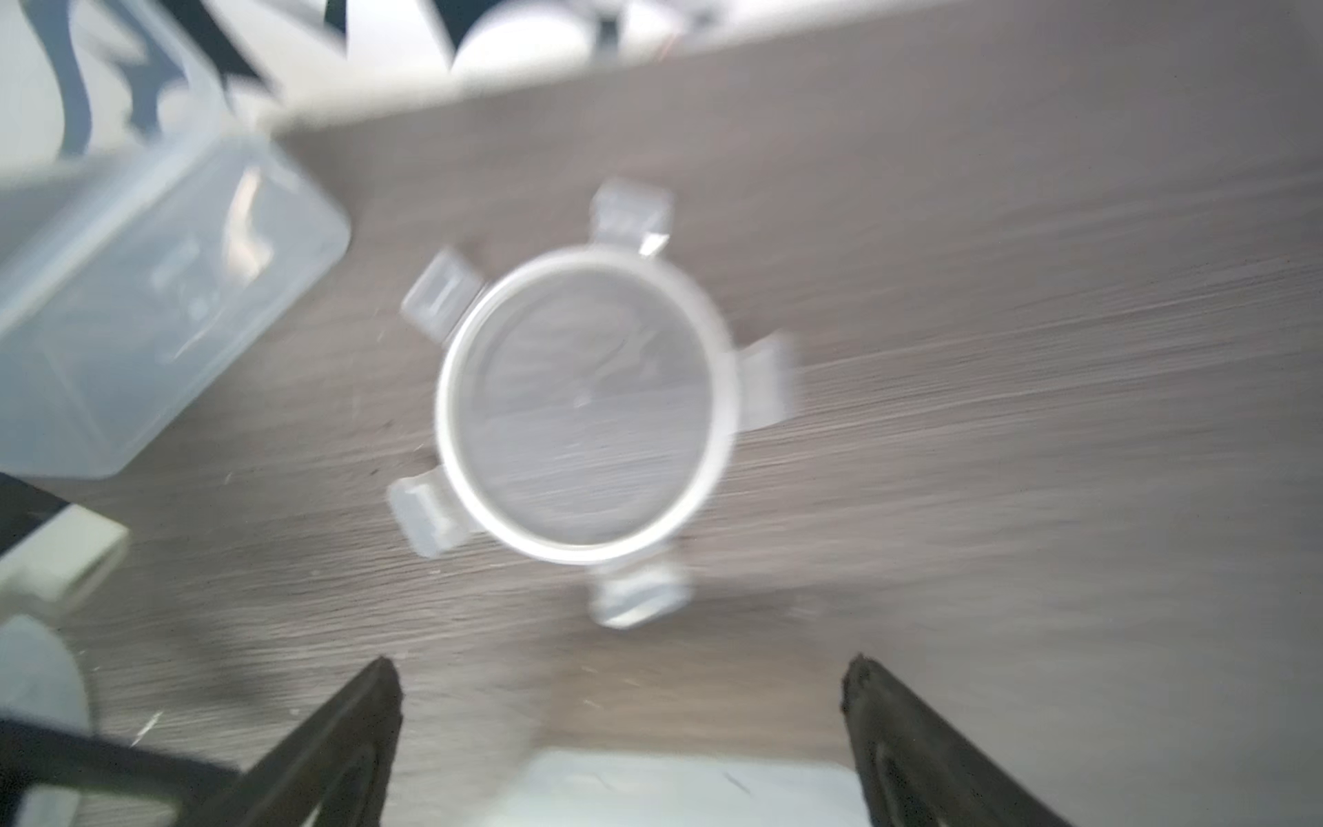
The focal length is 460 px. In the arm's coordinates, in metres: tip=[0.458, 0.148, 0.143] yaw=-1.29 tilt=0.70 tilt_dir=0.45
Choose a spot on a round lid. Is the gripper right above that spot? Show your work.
Round lid: at (583, 406)
Spot straight below the gripper: (687, 597)
Gap right in the picture ≈ -0.052 m
Gap up in the picture ≈ 0.087 m
Picture right, in the arm's axes = (cos(yaw), sin(yaw)) = (cos(-1.29), sin(-1.29)) = (0.277, -0.961)
Picture up, in the arm's axes = (-sin(yaw), cos(yaw)) = (0.961, 0.277)
Move = gap right × picture right + gap up × picture up = -0.052 × (0.277, -0.961) + 0.087 × (0.961, 0.277) = (0.069, 0.074) m
Goal = tip + move = (0.458, 0.148) + (0.069, 0.074) = (0.527, 0.222) m
Distance to move = √(0.069² + 0.074²) = 0.101 m
Lined up (within 0.02 m)? 0.101 ≥ 0.02, so no
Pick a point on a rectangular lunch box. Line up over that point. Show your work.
Rectangular lunch box: at (144, 301)
Spot straight below the gripper: (687, 597)
Gap right in the picture ≈ -0.239 m
Gap up in the picture ≈ 0.122 m
Picture right, in the arm's axes = (cos(yaw), sin(yaw)) = (cos(-1.29), sin(-1.29)) = (0.277, -0.961)
Picture up, in the arm's axes = (-sin(yaw), cos(yaw)) = (0.961, 0.277)
Move = gap right × picture right + gap up × picture up = -0.239 × (0.277, -0.961) + 0.122 × (0.961, 0.277) = (0.051, 0.263) m
Goal = tip + move = (0.458, 0.148) + (0.051, 0.263) = (0.509, 0.411) m
Distance to move = √(0.051² + 0.263²) = 0.268 m
Lined up already (within 0.02 m)? 0.268 ≥ 0.02, so no
